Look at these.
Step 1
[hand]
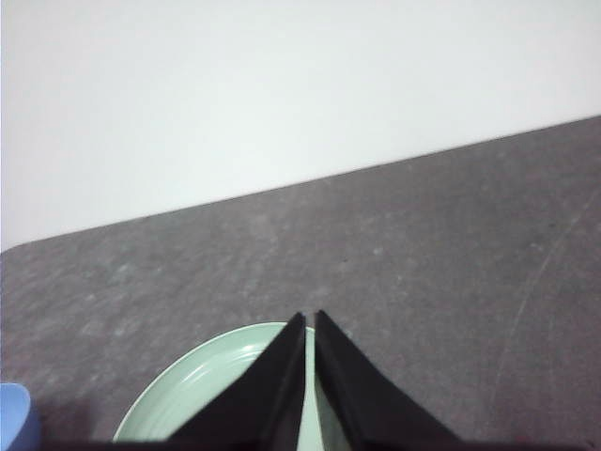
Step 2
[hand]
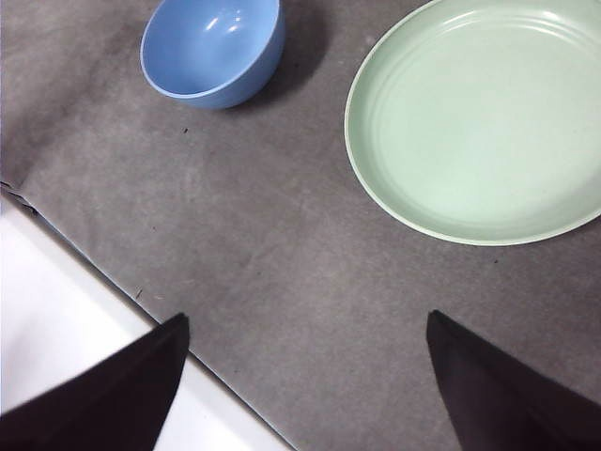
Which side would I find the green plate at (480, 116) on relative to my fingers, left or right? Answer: right
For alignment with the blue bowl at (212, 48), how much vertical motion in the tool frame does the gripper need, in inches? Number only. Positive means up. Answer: +3.2
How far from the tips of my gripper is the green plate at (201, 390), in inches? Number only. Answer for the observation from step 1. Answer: 12.0
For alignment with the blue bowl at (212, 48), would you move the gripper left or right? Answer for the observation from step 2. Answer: left
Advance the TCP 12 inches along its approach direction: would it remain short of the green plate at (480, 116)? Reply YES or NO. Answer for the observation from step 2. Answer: NO
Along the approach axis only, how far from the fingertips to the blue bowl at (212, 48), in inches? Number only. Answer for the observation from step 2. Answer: 13.7
